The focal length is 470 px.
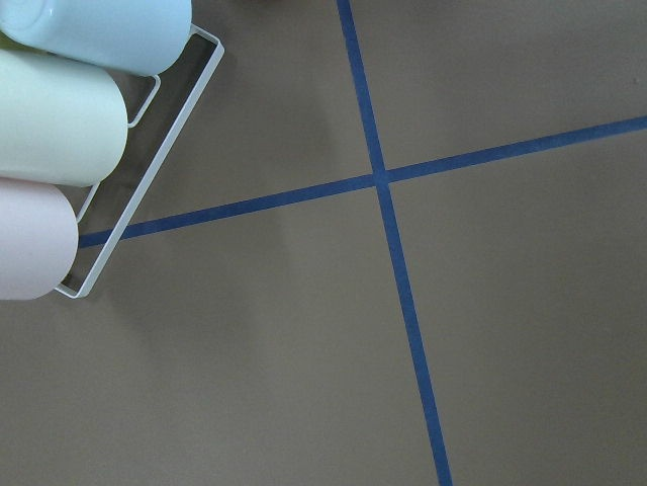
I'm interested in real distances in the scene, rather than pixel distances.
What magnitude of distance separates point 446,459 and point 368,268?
154mm

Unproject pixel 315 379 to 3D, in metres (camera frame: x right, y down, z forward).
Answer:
(-0.006, 0.101, 0.358)

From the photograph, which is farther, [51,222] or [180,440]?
[180,440]

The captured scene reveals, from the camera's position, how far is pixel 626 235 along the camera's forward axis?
352mm

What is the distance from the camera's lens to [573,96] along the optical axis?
14.01 inches

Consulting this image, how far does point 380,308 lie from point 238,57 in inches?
8.80

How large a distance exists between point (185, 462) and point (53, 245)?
0.20m

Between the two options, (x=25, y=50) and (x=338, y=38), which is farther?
(x=338, y=38)

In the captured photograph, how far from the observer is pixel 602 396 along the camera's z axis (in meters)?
0.35

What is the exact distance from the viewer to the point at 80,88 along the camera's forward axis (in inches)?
10.03

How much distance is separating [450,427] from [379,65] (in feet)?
0.92

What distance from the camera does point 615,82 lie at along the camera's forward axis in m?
0.35

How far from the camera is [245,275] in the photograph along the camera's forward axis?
36.2cm

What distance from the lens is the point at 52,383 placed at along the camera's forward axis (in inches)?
14.39

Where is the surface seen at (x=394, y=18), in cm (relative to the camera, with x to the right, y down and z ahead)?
(5.5, -17.5, 36.3)

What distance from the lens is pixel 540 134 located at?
1.169 ft

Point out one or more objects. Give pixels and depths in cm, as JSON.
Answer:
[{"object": "cup rack", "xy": [156, 174], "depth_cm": 36.7}]

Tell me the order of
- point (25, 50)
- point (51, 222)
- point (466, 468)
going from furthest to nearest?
1. point (466, 468)
2. point (51, 222)
3. point (25, 50)
